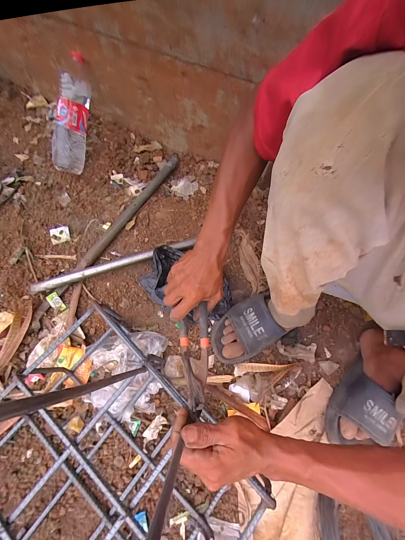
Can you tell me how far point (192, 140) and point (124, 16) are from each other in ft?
1.011

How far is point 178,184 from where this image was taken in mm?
707

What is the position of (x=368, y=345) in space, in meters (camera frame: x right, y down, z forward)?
(0.364, 0.166, 0.503)

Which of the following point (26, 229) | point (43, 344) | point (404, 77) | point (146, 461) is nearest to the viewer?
point (404, 77)

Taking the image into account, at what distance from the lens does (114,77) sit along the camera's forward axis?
2.288 ft

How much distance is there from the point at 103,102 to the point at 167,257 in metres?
0.630

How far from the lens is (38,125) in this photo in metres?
0.832

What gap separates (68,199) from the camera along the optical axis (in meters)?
0.710

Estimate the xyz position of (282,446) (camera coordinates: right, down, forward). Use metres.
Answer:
(0.098, 0.216, 0.282)

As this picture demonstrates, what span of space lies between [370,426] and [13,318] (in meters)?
0.777

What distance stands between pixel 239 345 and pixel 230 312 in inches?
2.91

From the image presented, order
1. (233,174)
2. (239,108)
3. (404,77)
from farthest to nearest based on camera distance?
(239,108) > (233,174) > (404,77)

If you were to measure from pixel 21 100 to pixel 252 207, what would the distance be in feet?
3.172

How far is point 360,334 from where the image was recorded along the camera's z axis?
21.90 inches

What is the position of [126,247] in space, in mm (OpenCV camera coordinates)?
(-212, -62, 637)

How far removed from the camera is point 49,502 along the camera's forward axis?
1.356 feet

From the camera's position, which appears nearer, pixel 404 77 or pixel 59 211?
pixel 404 77

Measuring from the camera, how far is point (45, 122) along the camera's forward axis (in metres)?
0.828

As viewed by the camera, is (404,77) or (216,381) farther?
(216,381)

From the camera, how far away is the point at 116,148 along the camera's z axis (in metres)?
0.783

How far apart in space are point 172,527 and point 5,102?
4.454 feet

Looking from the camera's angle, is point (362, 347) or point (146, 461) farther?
point (362, 347)

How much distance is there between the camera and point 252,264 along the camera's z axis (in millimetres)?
586
